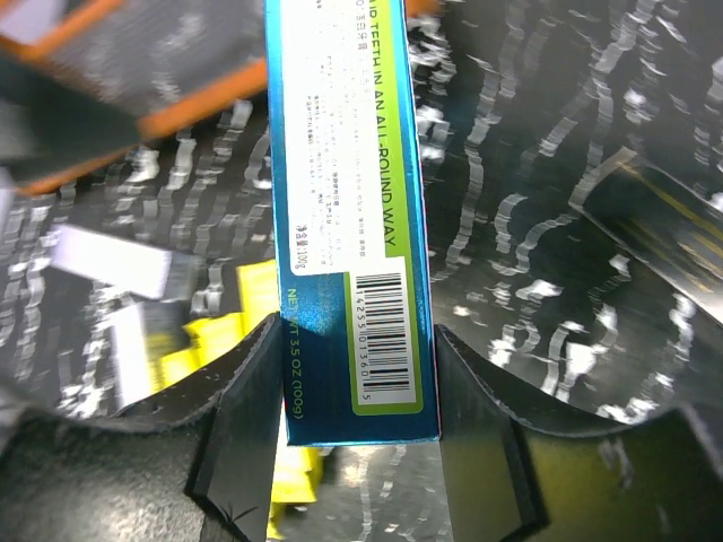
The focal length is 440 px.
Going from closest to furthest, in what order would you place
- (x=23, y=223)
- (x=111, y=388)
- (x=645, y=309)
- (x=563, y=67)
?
1. (x=645, y=309)
2. (x=563, y=67)
3. (x=111, y=388)
4. (x=23, y=223)

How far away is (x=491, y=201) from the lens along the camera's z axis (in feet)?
1.01

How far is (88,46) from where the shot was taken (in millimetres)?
513

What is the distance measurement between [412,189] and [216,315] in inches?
12.43

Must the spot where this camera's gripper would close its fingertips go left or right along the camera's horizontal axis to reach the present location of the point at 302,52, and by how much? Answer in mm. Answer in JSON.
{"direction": "left", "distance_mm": 19}

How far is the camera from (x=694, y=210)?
21.6 cm

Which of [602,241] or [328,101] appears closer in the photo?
[328,101]

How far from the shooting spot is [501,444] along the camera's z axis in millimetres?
68

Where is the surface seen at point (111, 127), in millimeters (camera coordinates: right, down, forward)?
(-120, -70, 206)

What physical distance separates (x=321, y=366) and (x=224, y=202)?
318 mm

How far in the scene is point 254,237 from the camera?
39.3cm

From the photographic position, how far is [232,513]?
7.9 cm

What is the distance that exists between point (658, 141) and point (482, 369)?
0.820 ft

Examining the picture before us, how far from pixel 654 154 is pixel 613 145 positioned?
23mm

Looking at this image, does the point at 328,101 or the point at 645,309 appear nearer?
the point at 328,101

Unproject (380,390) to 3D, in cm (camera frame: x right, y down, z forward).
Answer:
(0.4, 3.3, 12.8)

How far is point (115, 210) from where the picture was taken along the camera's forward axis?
47.5 cm

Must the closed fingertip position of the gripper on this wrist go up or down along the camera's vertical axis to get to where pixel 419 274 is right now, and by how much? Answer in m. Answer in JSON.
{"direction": "up", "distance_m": 0.020}

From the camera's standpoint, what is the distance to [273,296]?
338 mm

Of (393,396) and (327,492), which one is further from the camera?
(327,492)

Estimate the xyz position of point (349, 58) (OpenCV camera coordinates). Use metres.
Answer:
(-0.005, -0.071, 0.143)

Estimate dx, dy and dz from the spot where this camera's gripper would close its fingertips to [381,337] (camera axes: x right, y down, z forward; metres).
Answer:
(0.006, -0.001, -0.019)

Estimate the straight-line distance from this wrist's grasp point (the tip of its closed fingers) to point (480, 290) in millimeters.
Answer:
177

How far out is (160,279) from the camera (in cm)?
38.5

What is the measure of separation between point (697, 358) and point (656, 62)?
0.595ft

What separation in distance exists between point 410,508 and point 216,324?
204mm

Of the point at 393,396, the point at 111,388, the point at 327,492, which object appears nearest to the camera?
the point at 393,396
